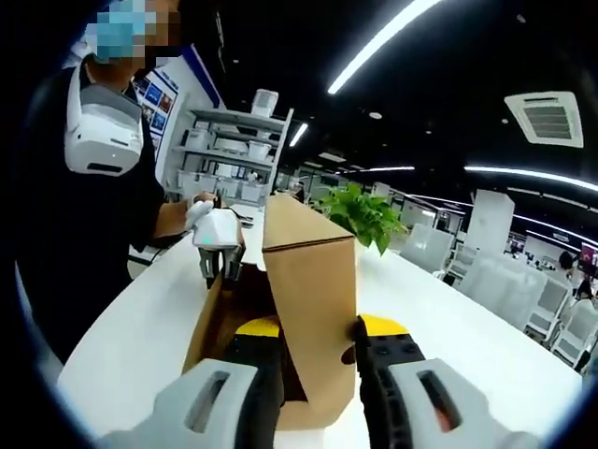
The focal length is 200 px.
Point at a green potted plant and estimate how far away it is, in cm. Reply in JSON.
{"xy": [366, 215], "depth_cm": 71.5}
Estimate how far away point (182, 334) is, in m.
0.23
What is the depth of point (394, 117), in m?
2.77
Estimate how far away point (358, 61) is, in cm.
148.8
